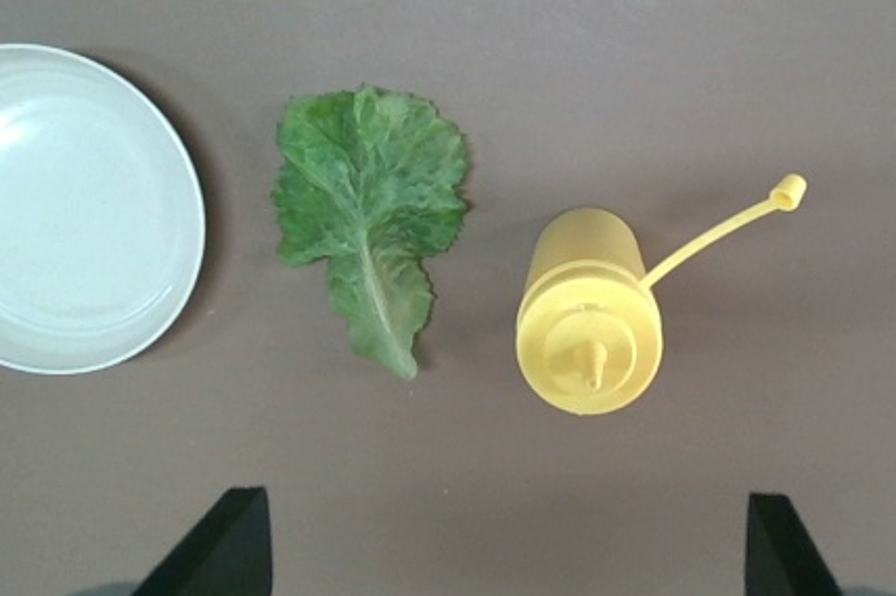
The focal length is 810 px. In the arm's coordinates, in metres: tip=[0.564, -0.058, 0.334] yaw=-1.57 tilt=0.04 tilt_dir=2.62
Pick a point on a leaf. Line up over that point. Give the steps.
Leaf: pixel (371, 218)
Going straight down, the gripper lands at: (549, 299)
Gap right in the image ≈ -0.111 m
Gap up in the image ≈ 0.012 m
Image right, in the arm's axes = (cos(yaw), sin(yaw)) = (cos(-1.57), sin(-1.57)) = (0.001, -1.000)
Image up, in the arm's axes = (-sin(yaw), cos(yaw)) = (1.000, 0.001)
Move = gap right * image right + gap up * image up = -0.111 * (0.001, -1.000) + 0.012 * (1.000, 0.001) = (0.012, 0.111) m
Target = tip + move = (0.564, -0.058) + (0.012, 0.111) = (0.576, 0.053) m
Length of the move = sqrt(0.012^2 + 0.111^2) = 0.112 m
Lined up before the move (within 0.02 m)? 0.112 >= 0.02, so no
